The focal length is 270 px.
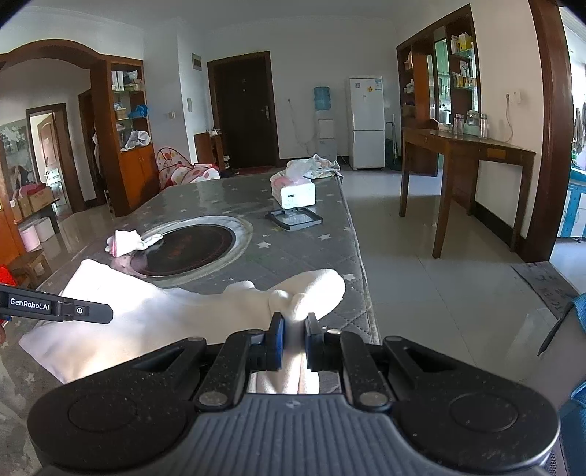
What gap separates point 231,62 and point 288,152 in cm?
188.2

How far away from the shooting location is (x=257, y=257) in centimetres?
46.0

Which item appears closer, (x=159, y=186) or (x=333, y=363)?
(x=333, y=363)

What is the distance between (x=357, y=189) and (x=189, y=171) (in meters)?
2.076

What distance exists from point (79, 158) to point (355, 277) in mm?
4985

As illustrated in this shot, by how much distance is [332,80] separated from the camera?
11.795ft

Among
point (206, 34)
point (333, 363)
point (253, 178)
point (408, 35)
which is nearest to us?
point (333, 363)

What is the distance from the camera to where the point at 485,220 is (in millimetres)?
1958

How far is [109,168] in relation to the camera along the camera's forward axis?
9.029 ft

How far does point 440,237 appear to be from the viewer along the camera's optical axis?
1.576 m

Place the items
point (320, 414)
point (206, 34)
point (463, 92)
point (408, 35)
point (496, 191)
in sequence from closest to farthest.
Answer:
point (320, 414) < point (496, 191) < point (463, 92) < point (408, 35) < point (206, 34)

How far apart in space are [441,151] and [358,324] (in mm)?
1507

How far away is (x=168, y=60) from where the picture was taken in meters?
2.802

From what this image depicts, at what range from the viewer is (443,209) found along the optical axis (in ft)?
4.879

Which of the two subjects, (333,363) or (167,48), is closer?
(333,363)

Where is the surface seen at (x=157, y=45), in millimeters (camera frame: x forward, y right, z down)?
(2671, -1937, -2984)

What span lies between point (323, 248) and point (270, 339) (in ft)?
1.243

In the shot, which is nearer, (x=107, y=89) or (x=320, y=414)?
(x=320, y=414)

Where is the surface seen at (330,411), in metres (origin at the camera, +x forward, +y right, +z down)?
(0.052, 0.008, 0.035)

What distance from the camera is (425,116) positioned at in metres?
3.253

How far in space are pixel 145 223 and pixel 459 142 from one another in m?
1.581

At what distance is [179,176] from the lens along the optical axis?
313.8cm

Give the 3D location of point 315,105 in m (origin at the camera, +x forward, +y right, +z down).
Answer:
(3.828, 0.357, -2.325)
